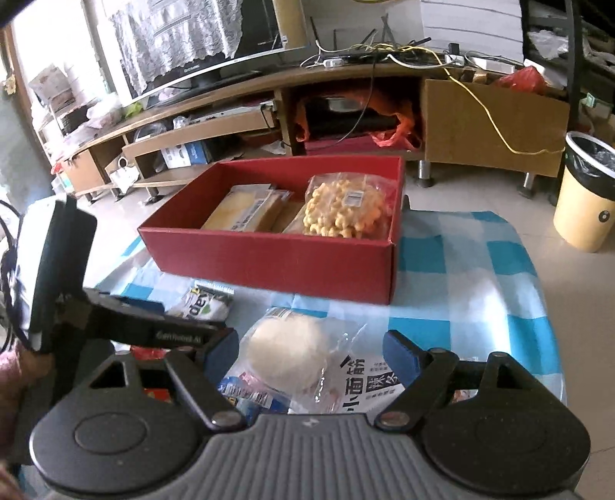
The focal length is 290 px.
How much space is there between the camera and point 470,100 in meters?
0.530

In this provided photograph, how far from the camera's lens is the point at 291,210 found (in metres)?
0.383

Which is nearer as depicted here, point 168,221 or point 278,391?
point 278,391

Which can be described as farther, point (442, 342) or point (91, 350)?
point (442, 342)

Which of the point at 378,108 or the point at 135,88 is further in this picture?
the point at 135,88

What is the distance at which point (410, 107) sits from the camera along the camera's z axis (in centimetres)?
73.3

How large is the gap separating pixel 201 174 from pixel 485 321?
396 millimetres

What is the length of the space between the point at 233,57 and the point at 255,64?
0.181 meters

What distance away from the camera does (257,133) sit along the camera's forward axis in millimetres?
960

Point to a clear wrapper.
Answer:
(286, 351)

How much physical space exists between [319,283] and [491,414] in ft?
0.672

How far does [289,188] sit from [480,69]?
643mm

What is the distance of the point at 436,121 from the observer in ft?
2.000

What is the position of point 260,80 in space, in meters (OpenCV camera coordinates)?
(-0.146, -0.547, 0.705)

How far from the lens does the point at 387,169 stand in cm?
33.2

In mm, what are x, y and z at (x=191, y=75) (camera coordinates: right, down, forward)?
(-449, -727, 841)

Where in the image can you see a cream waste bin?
(584, 207)

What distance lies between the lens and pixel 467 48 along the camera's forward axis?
65.9 cm

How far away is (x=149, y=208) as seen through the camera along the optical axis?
1104 mm

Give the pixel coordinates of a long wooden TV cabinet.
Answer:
[480, 115]

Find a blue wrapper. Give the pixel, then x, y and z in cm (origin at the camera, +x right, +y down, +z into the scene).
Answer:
(250, 396), at (-4.5, 9.7, 19.7)
